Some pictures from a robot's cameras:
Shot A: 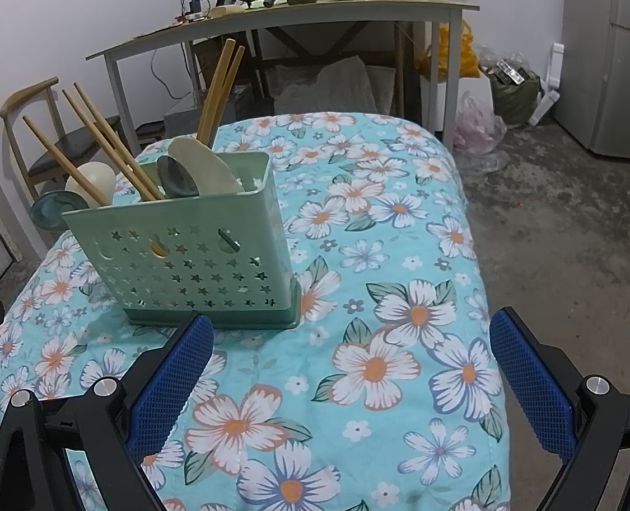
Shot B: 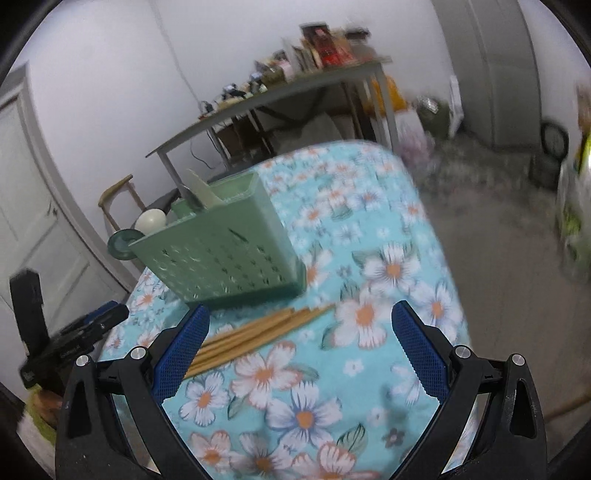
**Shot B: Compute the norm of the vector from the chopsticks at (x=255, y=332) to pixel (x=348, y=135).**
around 1.36 m

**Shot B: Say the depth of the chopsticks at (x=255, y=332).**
around 0.24 m

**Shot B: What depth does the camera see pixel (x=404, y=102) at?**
around 1.37 m

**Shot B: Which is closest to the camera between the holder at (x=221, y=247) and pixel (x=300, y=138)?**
the holder at (x=221, y=247)

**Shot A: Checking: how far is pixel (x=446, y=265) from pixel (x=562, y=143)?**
around 1.82 m

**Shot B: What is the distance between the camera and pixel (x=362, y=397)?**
around 0.15 m

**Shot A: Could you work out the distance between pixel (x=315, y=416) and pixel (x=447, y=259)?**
around 0.20 m

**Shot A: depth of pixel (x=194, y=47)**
around 1.36 m

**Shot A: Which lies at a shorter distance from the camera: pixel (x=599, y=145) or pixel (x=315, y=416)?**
pixel (x=315, y=416)

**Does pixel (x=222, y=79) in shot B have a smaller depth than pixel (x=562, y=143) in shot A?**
nope

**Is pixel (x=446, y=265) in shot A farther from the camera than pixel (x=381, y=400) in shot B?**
yep

